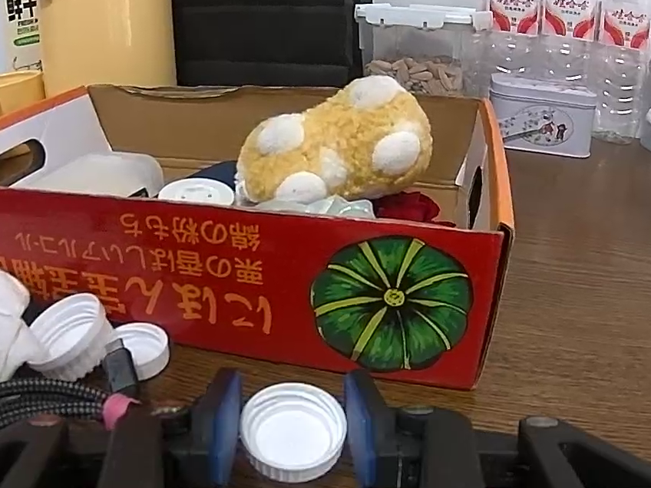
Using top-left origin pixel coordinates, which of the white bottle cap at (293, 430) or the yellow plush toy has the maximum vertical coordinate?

The white bottle cap

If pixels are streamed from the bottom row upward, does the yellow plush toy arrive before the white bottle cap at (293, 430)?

No

